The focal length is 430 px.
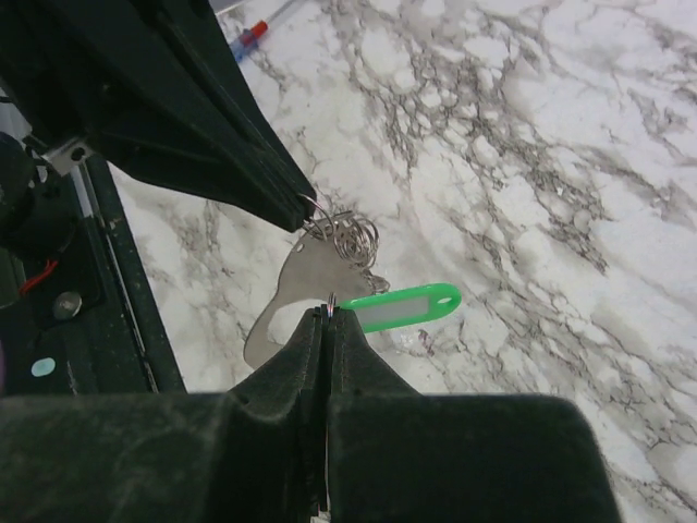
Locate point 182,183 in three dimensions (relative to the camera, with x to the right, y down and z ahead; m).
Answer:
(-0.069, -0.033, 0.174)

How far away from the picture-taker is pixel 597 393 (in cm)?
33.9

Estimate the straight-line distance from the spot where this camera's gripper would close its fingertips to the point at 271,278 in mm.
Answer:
274

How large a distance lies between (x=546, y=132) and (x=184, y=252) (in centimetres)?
39.4

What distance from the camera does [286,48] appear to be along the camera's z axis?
536mm

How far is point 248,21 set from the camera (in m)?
0.565

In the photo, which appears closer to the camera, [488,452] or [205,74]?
[488,452]

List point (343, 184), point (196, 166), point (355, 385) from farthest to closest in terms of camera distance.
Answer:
point (343, 184) > point (196, 166) > point (355, 385)

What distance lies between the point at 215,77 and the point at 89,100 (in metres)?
0.045

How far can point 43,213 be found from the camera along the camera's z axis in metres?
0.413

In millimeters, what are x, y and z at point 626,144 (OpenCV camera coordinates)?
(276, -121, 424)

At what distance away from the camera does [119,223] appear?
466 mm

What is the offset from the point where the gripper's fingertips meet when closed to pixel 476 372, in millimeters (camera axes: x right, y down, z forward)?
(110, 70, 207)

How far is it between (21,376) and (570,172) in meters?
0.566

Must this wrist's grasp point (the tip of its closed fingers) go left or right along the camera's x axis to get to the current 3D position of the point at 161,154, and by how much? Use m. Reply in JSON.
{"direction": "left", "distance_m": 0.072}

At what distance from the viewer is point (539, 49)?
48.6cm

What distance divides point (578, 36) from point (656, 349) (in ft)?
1.186

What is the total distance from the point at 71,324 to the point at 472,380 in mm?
385

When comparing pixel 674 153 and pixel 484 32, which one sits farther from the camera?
pixel 484 32

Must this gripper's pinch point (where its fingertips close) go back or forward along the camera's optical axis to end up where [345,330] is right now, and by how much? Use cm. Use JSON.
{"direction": "back", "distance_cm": 2.9}

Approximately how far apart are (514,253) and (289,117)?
0.954 ft

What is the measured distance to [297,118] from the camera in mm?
489

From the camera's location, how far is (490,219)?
1.344ft

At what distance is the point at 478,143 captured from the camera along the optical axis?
1.461 ft

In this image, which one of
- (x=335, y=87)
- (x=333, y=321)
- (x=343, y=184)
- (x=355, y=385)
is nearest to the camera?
(x=355, y=385)

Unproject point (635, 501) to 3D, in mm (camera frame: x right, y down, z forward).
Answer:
(207, 173, 308)

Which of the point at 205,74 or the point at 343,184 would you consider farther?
the point at 343,184
